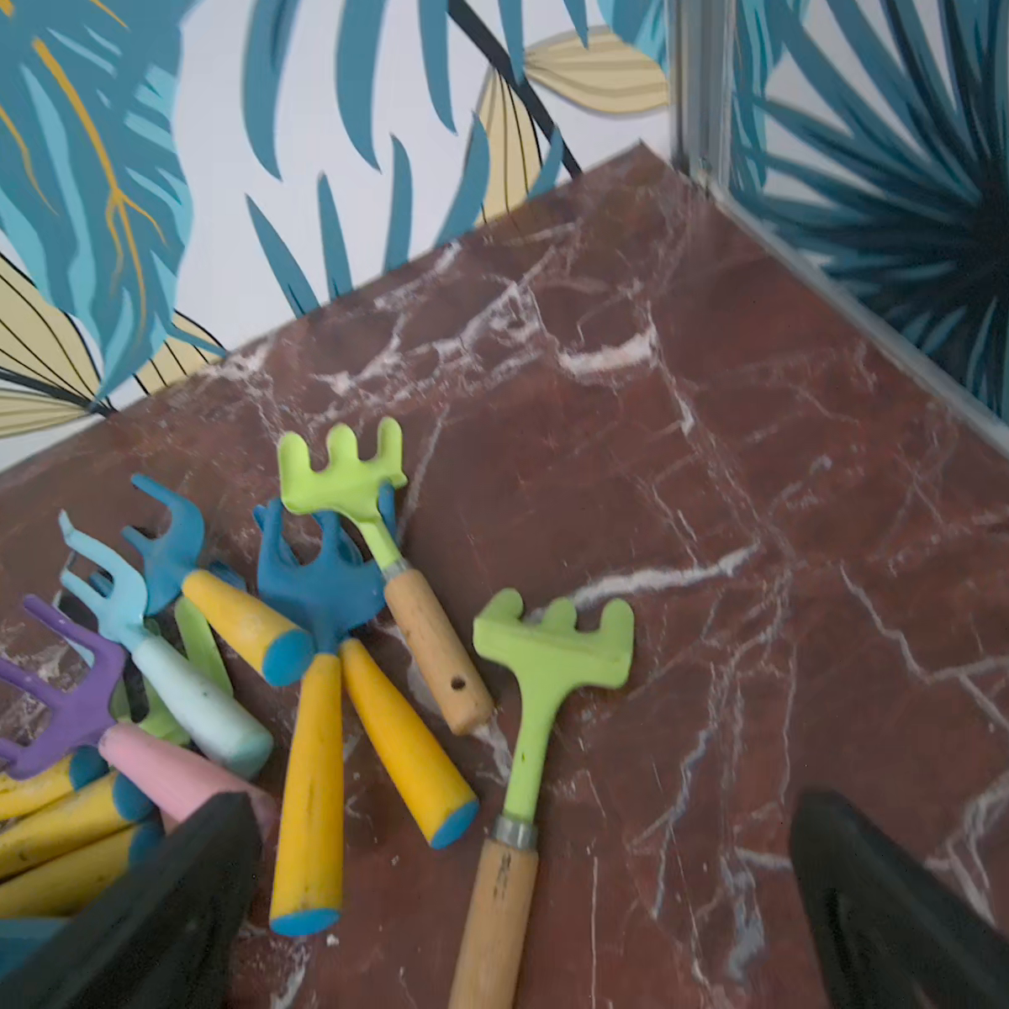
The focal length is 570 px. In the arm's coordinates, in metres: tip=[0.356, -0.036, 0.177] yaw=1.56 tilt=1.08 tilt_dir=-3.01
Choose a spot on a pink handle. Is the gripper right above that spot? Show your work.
Pink handle: pixel (178, 779)
Going straight down, the gripper lands at: (627, 873)
Offset right in the image ≈ -0.193 m
Offset up in the image ≈ 0.032 m
Image right, in the arm's axes = (cos(yaw), sin(yaw)) = (cos(1.56), sin(1.56)) = (0.011, 1.000)
Image up, in the arm's axes = (-sin(yaw), cos(yaw)) = (-1.000, 0.011)
Move = offset right × image right + offset up × image up = -0.193 × (0.011, 1.000) + 0.032 × (-1.000, 0.011) = (-0.034, -0.193) m
New position = tip + move = (0.356, -0.036) + (-0.034, -0.193) = (0.322, -0.229) m
Length of the move = √((-0.034)² + (-0.193)²) = 0.196 m
Lined up (within 0.02 m)? 0.196 ≥ 0.02, so no
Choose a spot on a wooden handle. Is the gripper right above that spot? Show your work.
Wooden handle: pixel (459, 691)
Going straight down, the gripper lands at: (627, 873)
Offset right in the image ≈ -0.069 m
Offset up in the image ≈ 0.066 m
Image right, in the arm's axes = (cos(yaw), sin(yaw)) = (cos(1.56), sin(1.56)) = (0.011, 1.000)
Image up, in the arm's axes = (-sin(yaw), cos(yaw)) = (-1.000, 0.011)
Move = offset right × image right + offset up × image up = -0.069 × (0.011, 1.000) + 0.066 × (-1.000, 0.011) = (-0.067, -0.068) m
New position = tip + move = (0.356, -0.036) + (-0.067, -0.068) = (0.289, -0.104) m
Length of the move = √((-0.067)² + (-0.068)²) = 0.095 m
Lined up (within 0.02 m)? 0.095 ≥ 0.02, so no
